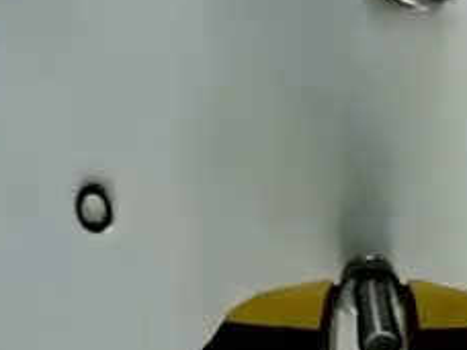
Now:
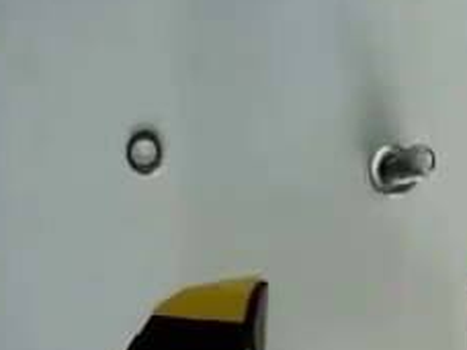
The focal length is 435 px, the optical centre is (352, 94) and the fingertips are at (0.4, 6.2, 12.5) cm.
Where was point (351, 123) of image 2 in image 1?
[339, 193]
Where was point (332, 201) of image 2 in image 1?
[309, 262]
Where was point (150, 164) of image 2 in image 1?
[100, 222]
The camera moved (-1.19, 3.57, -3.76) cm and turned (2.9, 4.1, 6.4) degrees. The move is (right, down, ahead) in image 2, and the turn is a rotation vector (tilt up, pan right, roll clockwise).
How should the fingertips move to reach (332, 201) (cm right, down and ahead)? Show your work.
Match in image 1: (309, 262)
Lens distortion: too large to triangulate
Depth ≈ 17.0 cm
Right of the camera = (x - centre x) * depth / focal length = (332 - 352) * 17.0 / 435 = -0.8 cm
Down from the camera = (y - centre y) * depth / focal length = (201 - 94) * 17.0 / 435 = 4.2 cm
From the fingertips = (right, down, depth) - fingertips = (-0.8, 4.2, 17.0) - (0.4, 6.2, 12.5) = (-1.2, -2.0, 4.5) cm
Is that point where the fingertips would close? no
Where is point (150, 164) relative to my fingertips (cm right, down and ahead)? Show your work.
Match in image 1: (100, 222)
Lens distortion: too large to triangulate
Depth ≈ 16.9 cm
Right of the camera ≈ -8.6 cm
Down from the camera ≈ 3.0 cm
From the fingertips = (right, down, depth) - fingertips = (-8.6, 3.0, 16.9) - (0.4, 6.2, 12.5) = (-9.0, -3.2, 4.4) cm
Is that point where the fingertips would close? no
